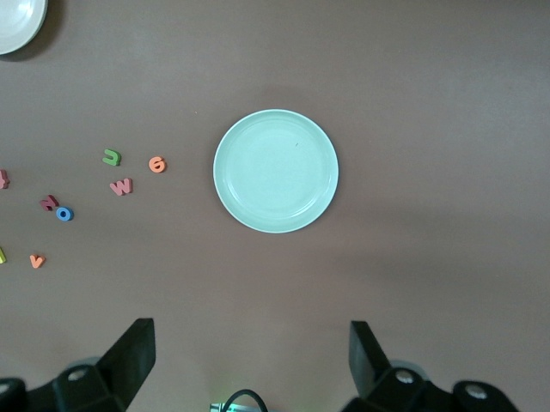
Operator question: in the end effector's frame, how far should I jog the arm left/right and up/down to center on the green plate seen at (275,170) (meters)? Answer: right 0.012, up 0.075
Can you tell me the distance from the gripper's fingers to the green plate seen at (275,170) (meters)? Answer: 0.403
